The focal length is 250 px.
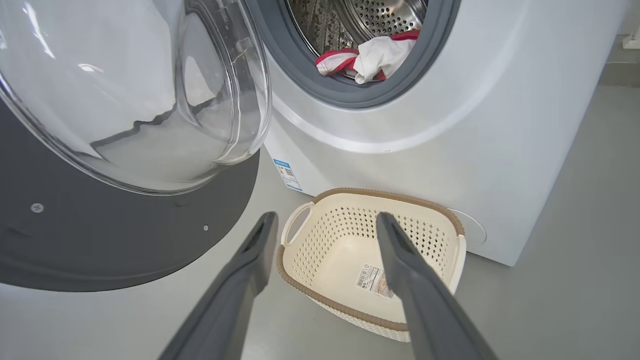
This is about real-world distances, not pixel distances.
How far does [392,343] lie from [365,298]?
9.5cm

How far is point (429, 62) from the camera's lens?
0.312 metres

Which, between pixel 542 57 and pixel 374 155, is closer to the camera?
pixel 542 57

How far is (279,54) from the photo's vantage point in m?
0.463

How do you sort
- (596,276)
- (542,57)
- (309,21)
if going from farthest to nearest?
(309,21) → (596,276) → (542,57)

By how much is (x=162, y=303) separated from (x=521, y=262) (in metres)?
0.864

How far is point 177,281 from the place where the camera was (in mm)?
701

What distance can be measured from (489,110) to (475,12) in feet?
0.335

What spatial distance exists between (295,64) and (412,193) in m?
0.318

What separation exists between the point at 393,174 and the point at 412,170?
0.040 m

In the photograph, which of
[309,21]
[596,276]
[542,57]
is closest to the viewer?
[542,57]

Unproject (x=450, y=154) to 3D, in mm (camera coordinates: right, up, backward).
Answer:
(188, 37, -360)

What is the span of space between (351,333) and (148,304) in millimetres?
590

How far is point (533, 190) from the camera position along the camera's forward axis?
1.023 feet

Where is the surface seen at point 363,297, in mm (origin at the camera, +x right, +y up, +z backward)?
(90, -243, -498)

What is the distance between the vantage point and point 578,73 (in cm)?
22.2

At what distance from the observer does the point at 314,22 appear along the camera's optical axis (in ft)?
2.108

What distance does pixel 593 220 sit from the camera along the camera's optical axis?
45.8 centimetres

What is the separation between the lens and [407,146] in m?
0.404

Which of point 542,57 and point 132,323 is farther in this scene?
point 132,323

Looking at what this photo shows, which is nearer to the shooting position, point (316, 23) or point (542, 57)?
point (542, 57)

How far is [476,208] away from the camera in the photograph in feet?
1.265

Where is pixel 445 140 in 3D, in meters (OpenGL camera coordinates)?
(0.176, 0.056, -0.354)
